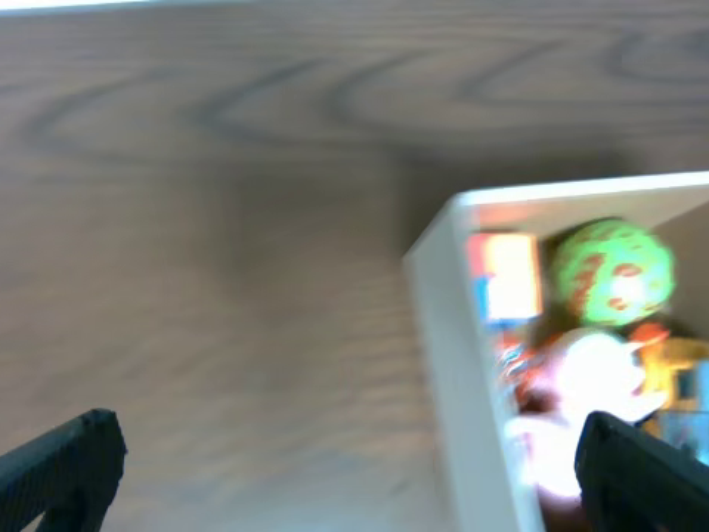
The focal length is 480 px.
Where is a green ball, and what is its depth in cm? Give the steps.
Location: (612, 266)
Opposite edges: (572, 314), (652, 234)
Apparent size = sqrt((652 - 572)^2 + (314 - 234)^2) = 113 px
Physical size: about 6.5 cm
Depth = focal length * physical size / apparent size = 480 * 6.5 / 113 = 27.6 cm
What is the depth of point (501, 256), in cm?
27.7
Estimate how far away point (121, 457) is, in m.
0.097
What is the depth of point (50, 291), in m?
0.296
